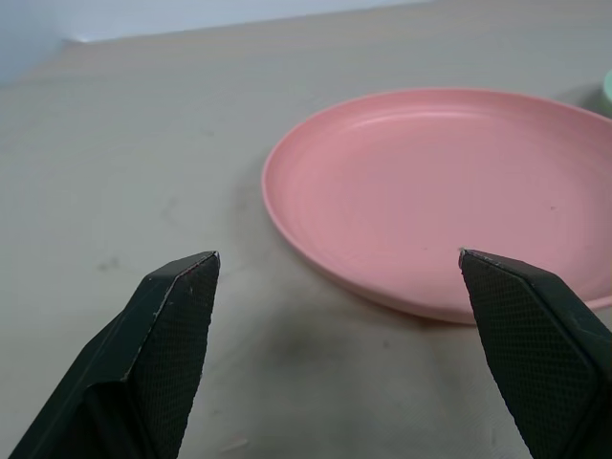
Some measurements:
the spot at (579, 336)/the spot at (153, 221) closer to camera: spot at (579, 336)
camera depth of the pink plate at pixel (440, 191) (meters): 0.20
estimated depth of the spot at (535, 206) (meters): 0.19
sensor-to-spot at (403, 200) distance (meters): 0.20
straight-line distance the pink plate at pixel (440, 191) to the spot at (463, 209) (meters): 0.02
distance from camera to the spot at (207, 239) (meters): 0.20
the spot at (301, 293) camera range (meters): 0.16
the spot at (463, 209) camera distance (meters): 0.19
